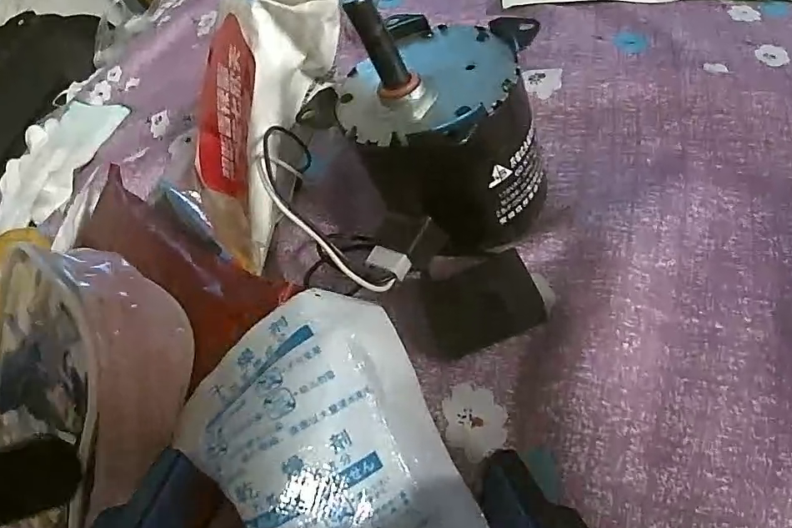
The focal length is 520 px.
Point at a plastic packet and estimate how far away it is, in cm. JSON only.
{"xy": [313, 429], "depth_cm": 10.4}
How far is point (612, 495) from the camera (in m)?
0.104
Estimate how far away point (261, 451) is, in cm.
10.7
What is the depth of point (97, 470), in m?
0.112
